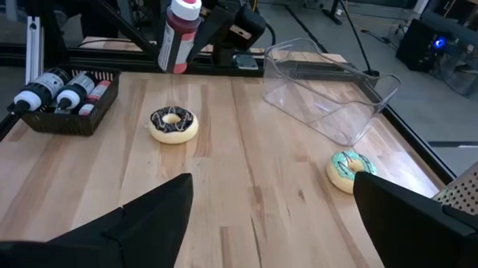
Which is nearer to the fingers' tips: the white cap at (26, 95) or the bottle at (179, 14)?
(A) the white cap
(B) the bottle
B
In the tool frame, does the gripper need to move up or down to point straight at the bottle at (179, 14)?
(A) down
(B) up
B
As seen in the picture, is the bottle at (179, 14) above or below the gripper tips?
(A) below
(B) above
B
